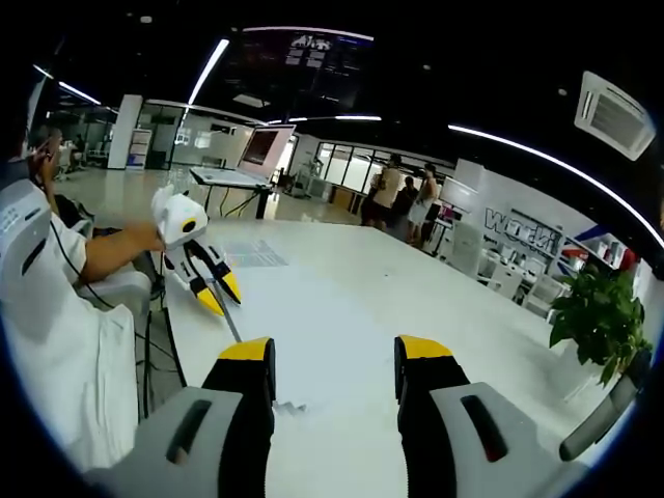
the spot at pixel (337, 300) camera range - 46 cm
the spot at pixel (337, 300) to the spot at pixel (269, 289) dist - 15 cm
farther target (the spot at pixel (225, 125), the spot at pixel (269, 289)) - the spot at pixel (225, 125)
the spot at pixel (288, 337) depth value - 31 cm
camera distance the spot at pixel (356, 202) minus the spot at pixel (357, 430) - 508 cm
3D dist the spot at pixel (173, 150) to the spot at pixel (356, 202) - 500 cm
